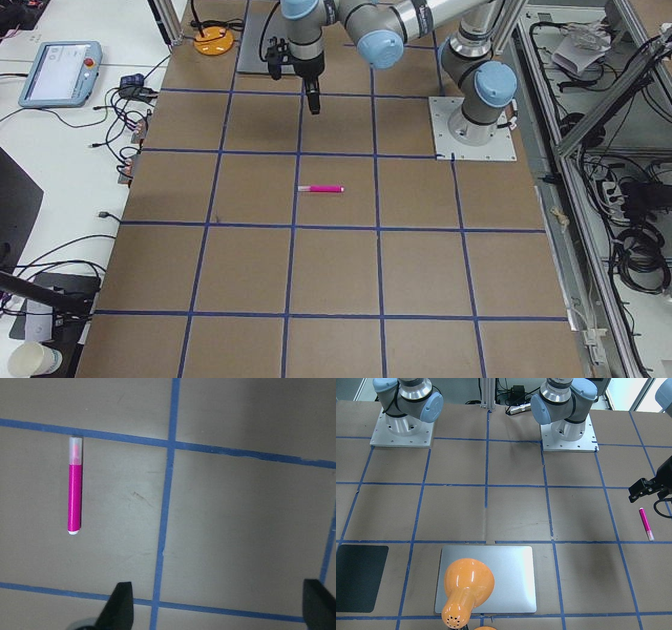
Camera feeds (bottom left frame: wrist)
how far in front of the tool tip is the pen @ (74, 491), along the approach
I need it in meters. 0.225
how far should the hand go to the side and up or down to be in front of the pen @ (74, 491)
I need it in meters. 0.178 left, 0.025 up
